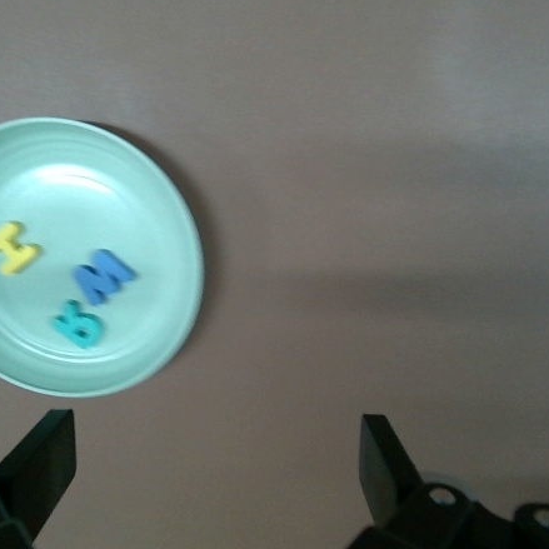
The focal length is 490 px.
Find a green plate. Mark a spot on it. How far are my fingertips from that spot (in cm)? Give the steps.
Where the fingertips would meet: pixel (218, 437), depth ~ 16.4 cm
Green plate: pixel (83, 193), depth ~ 34.1 cm
Forward = object depth - fingertip depth = 34.1 - 16.4 = 17.7 cm
Right of the fingertips ~ -10.7 cm
Down from the fingertips ~ -10.5 cm
Straight-line distance = sqrt(forward**2 + right**2 + down**2) = sqrt(17.7**2 + (-10.7)**2 + (-10.5)**2) = 23.2 cm
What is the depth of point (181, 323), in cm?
34.1
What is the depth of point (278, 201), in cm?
34.2
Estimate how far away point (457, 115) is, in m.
0.323
